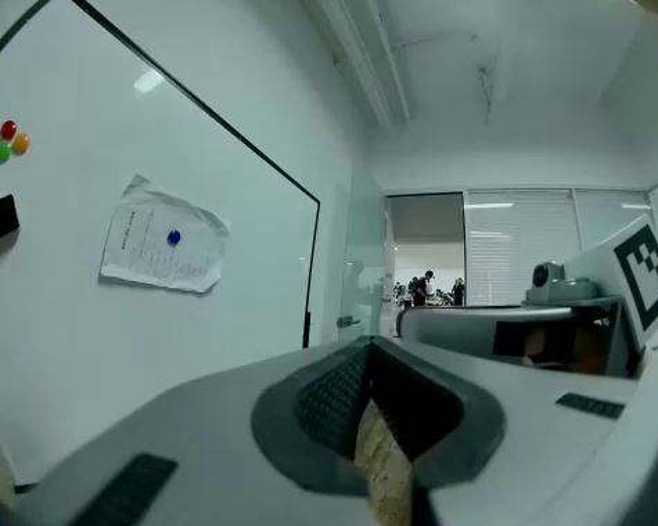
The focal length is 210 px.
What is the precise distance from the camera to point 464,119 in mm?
1856

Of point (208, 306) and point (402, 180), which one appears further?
point (402, 180)

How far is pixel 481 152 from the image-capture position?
5.796 feet

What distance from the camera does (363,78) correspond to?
1.615 meters

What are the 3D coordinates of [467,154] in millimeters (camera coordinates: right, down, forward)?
(1563, -1228, 1846)

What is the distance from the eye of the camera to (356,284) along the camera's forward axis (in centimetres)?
171.6

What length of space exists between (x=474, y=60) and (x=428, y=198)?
170.8 cm

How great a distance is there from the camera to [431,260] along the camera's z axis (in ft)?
7.692

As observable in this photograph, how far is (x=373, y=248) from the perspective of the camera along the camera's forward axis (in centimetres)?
195.4

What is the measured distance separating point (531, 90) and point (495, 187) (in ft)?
4.816

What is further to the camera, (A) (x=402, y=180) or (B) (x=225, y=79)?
(A) (x=402, y=180)

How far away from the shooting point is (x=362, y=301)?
69.55 inches

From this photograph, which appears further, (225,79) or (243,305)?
(225,79)

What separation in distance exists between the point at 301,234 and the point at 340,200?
1.100 metres

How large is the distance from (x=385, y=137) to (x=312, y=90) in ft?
4.322

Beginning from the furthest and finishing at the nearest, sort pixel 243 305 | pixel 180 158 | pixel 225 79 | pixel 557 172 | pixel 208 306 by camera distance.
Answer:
pixel 557 172 → pixel 225 79 → pixel 243 305 → pixel 208 306 → pixel 180 158

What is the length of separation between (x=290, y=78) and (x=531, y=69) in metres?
2.585

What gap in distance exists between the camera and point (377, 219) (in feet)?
6.705

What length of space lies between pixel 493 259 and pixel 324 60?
104.54 inches

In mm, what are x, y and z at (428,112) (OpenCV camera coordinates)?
(1253, -1956, 2084)

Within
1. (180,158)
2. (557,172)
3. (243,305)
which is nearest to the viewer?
(180,158)

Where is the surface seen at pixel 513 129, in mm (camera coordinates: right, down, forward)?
(2142, -1546, 1558)

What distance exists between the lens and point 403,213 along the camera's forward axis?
2.419m
